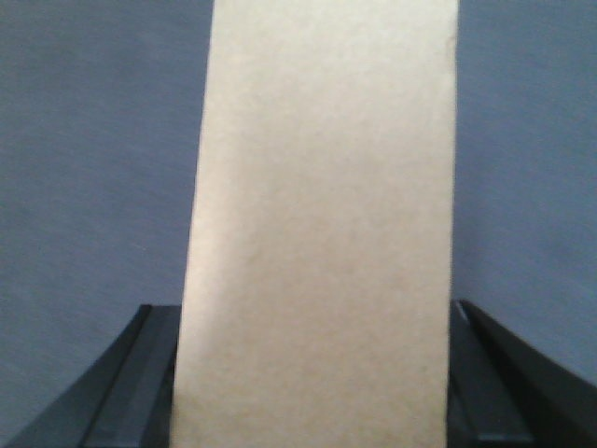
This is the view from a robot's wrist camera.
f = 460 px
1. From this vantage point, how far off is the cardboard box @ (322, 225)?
84 millimetres.
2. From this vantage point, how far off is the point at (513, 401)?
78 millimetres.
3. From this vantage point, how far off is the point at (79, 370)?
283 millimetres.
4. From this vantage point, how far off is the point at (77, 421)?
71 millimetres.
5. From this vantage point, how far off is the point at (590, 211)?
322 millimetres.
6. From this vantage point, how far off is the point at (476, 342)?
93 millimetres.
